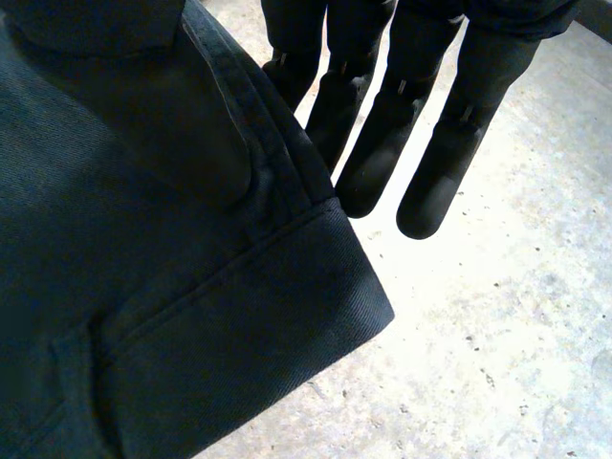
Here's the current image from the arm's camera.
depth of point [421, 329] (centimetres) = 72.6
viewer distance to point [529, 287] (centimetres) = 77.4
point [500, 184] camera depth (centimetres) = 86.3
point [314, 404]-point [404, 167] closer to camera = point [314, 404]
